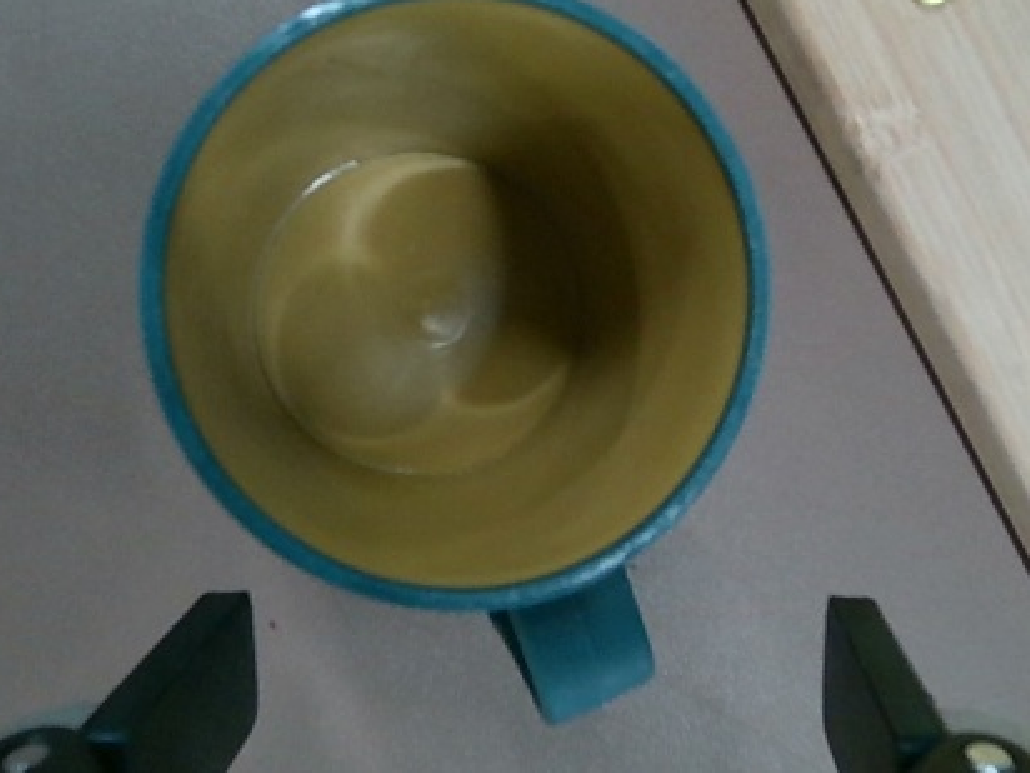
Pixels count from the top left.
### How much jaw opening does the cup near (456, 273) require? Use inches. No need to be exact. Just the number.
3

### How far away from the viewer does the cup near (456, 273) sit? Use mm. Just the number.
213

